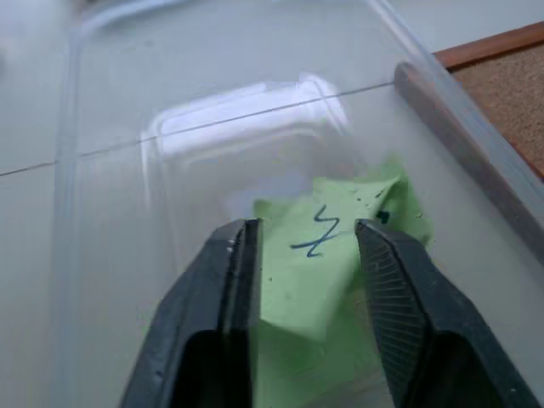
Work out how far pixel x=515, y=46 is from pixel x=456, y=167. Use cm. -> approx. 9.7 cm
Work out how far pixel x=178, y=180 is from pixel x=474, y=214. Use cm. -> approx. 14.2 cm
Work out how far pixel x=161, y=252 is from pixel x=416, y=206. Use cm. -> approx. 11.7 cm
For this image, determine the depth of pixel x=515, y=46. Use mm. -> approx. 187 mm
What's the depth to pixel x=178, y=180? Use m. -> approx. 0.178 m
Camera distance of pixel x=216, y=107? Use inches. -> approx. 7.9 in
